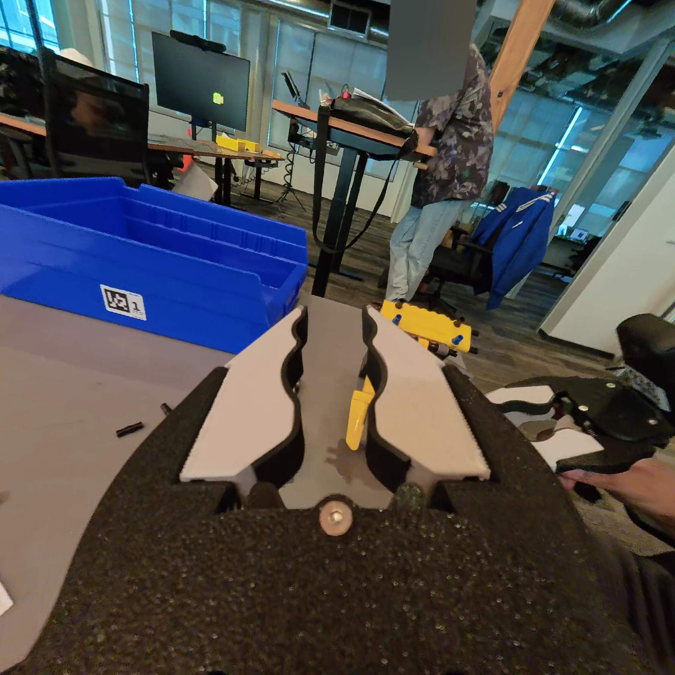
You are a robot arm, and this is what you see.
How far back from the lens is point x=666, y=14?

About 92.1 in.

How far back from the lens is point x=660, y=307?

About 89.6 in.

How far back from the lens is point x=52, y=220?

About 9.3 in.

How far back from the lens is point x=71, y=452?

About 7.4 in.

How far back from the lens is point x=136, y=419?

About 8.5 in.

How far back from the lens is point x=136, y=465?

About 2.5 in.

